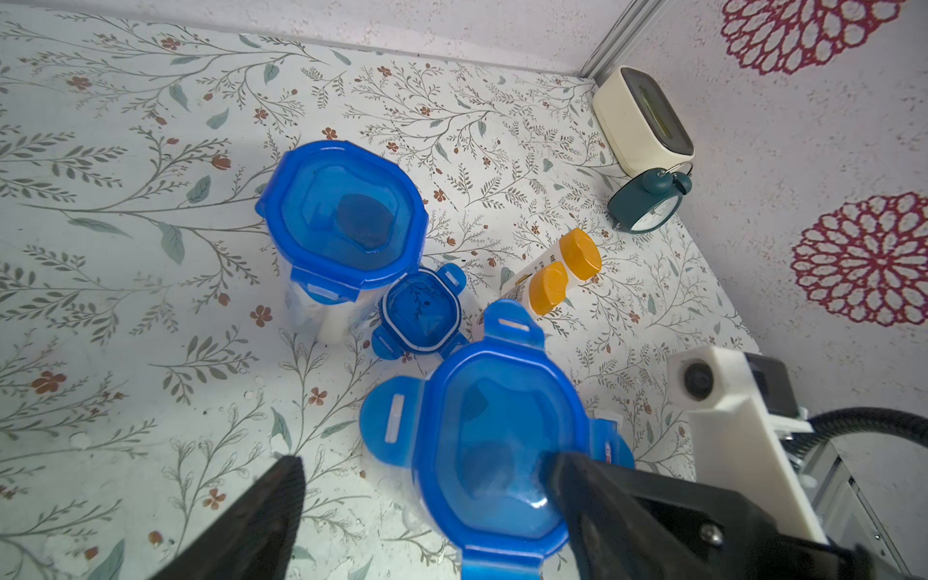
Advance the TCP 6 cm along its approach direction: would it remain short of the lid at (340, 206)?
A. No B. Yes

B. Yes

